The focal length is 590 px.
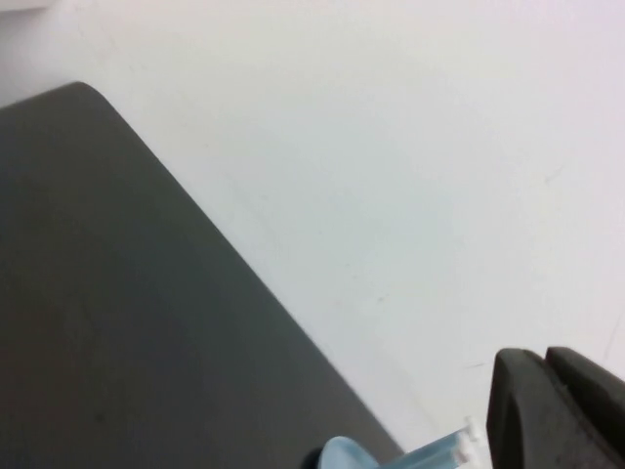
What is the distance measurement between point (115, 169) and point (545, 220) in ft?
1.457

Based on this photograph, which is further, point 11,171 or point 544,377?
point 11,171

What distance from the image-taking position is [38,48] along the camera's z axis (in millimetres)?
554

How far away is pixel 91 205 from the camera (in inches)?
19.33

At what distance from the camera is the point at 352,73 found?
56.6cm

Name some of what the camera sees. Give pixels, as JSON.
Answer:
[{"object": "stand", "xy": [430, 454]}]

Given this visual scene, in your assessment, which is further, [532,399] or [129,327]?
[129,327]

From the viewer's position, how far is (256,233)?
2.124 ft

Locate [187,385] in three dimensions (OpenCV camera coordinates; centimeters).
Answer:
(-10.1, 11.4, 47.0)

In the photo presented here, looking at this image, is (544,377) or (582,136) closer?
(544,377)

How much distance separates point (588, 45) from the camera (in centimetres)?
55.7

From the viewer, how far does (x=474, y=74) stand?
568 mm

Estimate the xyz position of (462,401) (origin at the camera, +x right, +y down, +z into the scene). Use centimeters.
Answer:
(18.8, 20.5, 76.2)

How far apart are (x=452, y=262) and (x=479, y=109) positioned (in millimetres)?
174

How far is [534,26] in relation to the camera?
548 millimetres

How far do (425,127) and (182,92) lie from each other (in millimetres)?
240

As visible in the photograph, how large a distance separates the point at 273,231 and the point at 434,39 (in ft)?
0.828

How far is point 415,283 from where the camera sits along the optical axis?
26.95 inches
